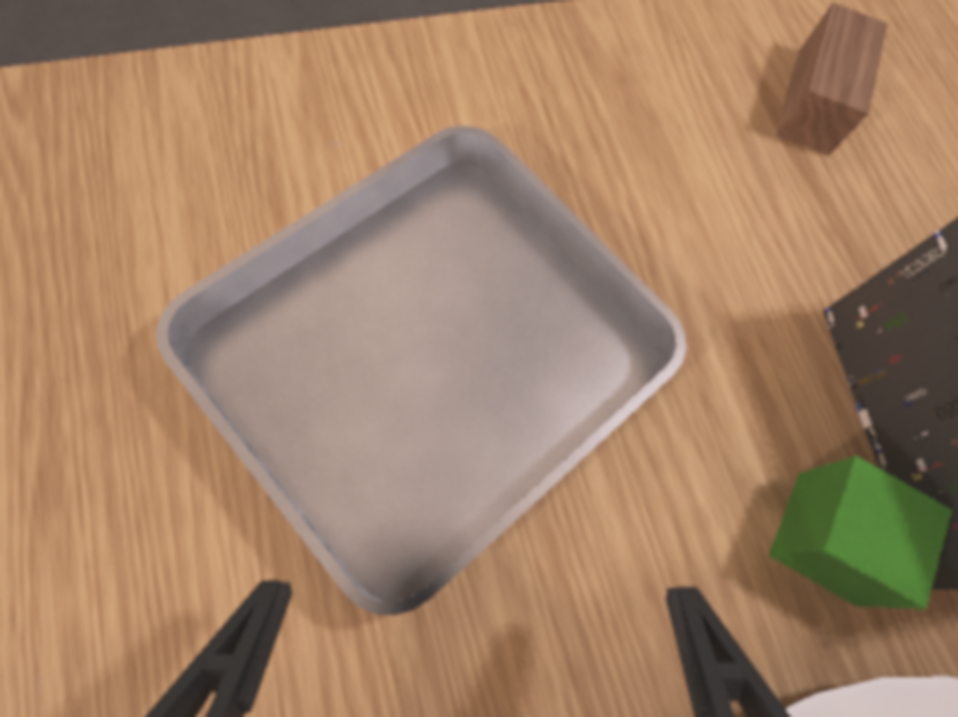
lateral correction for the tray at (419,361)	Left: 2.1cm.
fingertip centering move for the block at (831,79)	Right: 12.4cm / up: 8.3cm.
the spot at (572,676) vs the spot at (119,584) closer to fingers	The spot at (572,676).
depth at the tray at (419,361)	19.6cm.
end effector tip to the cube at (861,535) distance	10.4cm.
